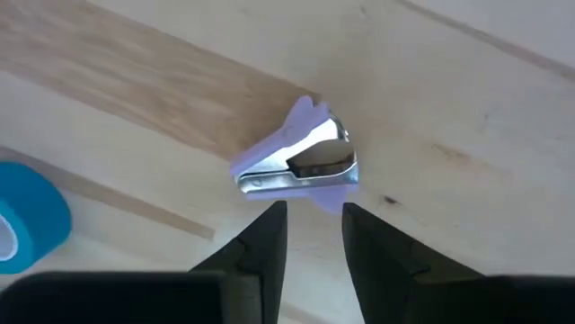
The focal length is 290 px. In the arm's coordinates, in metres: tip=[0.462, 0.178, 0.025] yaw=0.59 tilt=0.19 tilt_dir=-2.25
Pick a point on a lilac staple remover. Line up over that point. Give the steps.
Lilac staple remover: at (301, 162)
Where the gripper would land: (320, 182)
Gap right in the image ≈ -0.009 m
Gap up in the image ≈ 0.006 m
Image right, in the arm's axes = (cos(yaw), sin(yaw)) = (cos(0.59), sin(0.59)) = (0.831, 0.556)
Image up, in the arm's axes = (-sin(yaw), cos(yaw)) = (-0.556, 0.831)
Move = gap right × image right + gap up × image up = -0.009 × (0.831, 0.556) + 0.006 × (-0.556, 0.831) = (-0.011, 0.000) m
Target = tip + move = (0.462, 0.178) + (-0.011, 0.000) = (0.451, 0.178) m
Distance to move = √((-0.011)² + 0.000²) = 0.011 m
Already lined up (within 0.02 m)? 0.011 < 0.02, so yes
